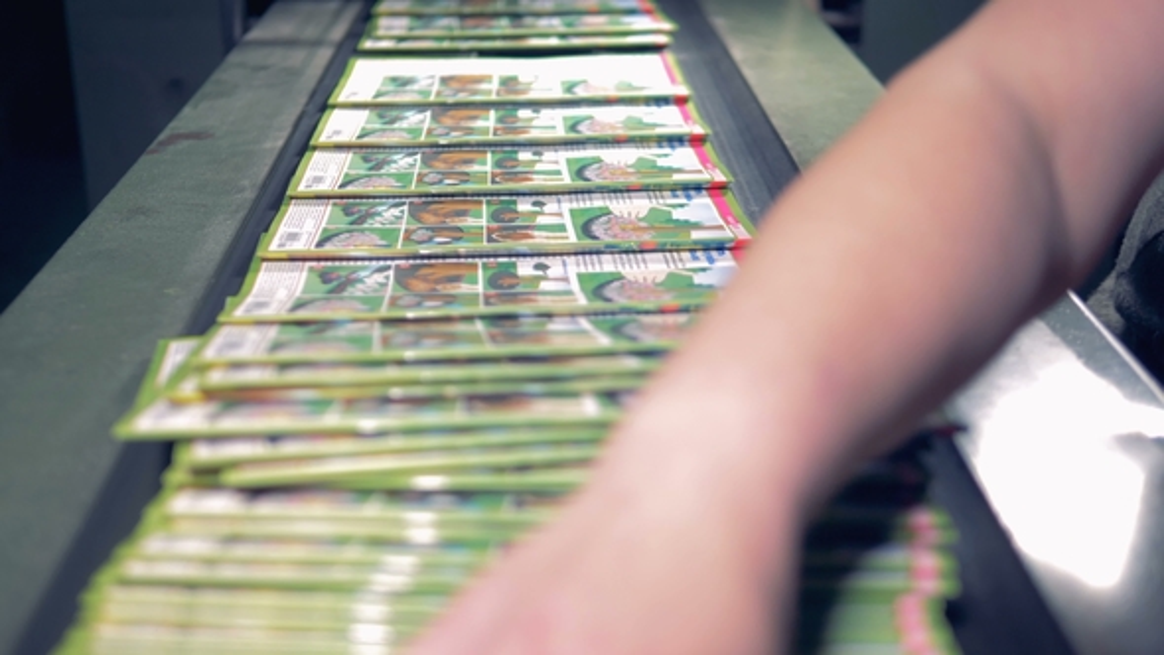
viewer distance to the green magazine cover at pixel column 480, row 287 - 82.7 centimetres
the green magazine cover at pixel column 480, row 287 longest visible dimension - 26.0 centimetres
